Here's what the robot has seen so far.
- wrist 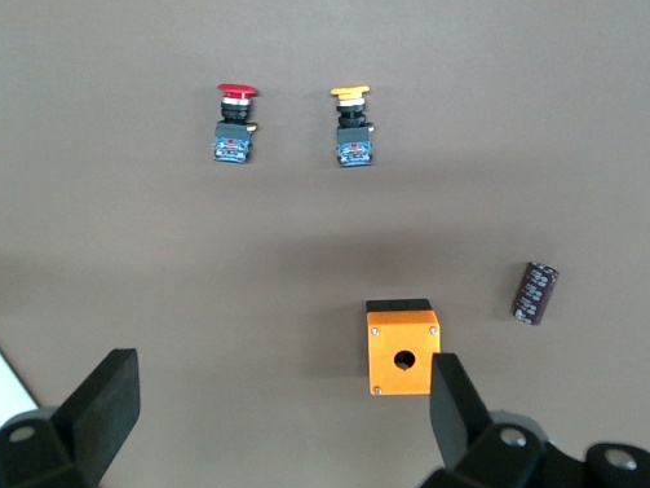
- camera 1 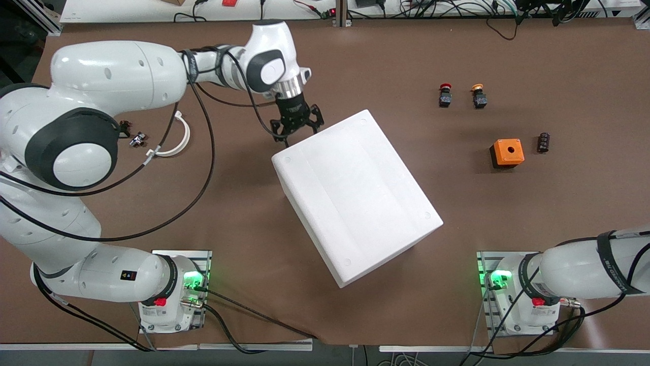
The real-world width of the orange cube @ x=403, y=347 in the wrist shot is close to 7.4 cm.
